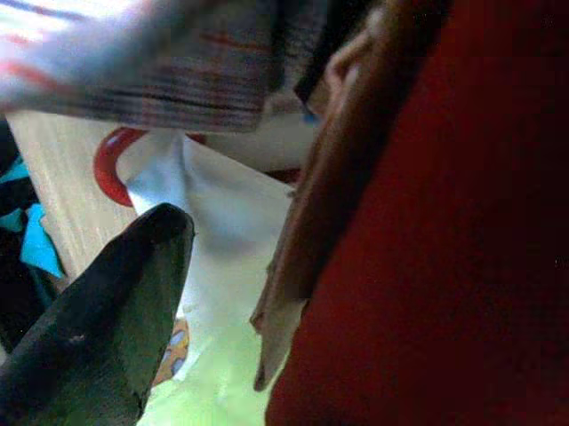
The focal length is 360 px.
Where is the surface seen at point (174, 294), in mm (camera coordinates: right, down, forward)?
(-27, 21, 88)

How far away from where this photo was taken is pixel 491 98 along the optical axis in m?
0.041

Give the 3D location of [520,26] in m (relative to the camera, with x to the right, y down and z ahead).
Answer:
(0.027, -0.021, 0.040)

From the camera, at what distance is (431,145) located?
0.149ft

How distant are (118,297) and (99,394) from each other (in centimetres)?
1.5

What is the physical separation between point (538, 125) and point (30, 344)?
0.075 meters

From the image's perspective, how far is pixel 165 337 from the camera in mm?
83

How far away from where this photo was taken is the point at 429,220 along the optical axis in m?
0.045

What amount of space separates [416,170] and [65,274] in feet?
1.718

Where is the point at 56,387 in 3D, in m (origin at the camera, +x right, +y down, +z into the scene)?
(-0.032, 0.025, 0.051)

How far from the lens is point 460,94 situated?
0.043 m

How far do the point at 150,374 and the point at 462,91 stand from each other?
0.251 feet

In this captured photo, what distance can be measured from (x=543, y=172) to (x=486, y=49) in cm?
1.6

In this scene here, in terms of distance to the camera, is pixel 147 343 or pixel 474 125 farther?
pixel 147 343

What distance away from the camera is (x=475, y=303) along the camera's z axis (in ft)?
0.141

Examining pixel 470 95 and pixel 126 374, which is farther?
pixel 126 374

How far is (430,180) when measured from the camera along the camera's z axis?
0.147 ft

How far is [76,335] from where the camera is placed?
5.6 centimetres

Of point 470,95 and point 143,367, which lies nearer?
point 470,95

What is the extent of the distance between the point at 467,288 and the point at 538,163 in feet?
0.053

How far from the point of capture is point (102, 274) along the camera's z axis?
2.57 inches
